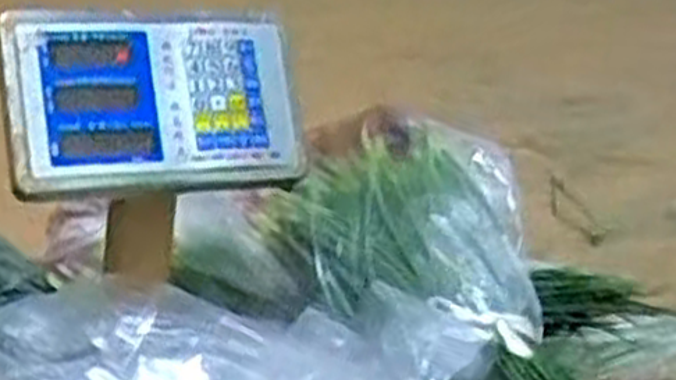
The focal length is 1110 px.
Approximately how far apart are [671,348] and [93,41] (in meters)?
0.65

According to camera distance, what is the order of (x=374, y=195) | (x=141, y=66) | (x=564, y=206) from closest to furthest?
(x=141, y=66), (x=374, y=195), (x=564, y=206)

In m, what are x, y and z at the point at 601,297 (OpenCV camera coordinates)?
(0.254, 0.103, 1.092)

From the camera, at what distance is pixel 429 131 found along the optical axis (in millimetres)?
1160

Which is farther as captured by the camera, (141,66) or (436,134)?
(436,134)

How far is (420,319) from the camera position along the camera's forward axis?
0.81 m

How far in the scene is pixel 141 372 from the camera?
867mm

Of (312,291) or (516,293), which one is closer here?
(516,293)

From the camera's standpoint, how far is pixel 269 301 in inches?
43.40

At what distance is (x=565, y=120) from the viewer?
2.23 m

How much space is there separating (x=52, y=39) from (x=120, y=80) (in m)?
0.06

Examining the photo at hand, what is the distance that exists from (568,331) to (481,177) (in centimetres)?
17.4

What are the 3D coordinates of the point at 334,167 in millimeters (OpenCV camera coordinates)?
(-4, -24, 1174)

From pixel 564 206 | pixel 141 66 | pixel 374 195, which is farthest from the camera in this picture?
pixel 564 206

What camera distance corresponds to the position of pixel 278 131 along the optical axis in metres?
0.93

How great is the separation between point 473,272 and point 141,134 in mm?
310

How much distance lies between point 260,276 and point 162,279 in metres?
0.16

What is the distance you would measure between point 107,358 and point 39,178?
6.24 inches

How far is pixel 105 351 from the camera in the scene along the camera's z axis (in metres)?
0.88

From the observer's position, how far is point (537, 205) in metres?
1.98

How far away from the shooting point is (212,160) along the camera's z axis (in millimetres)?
886

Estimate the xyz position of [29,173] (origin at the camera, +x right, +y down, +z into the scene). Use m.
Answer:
(-0.231, -0.012, 0.824)

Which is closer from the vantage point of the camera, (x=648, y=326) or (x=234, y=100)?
(x=234, y=100)
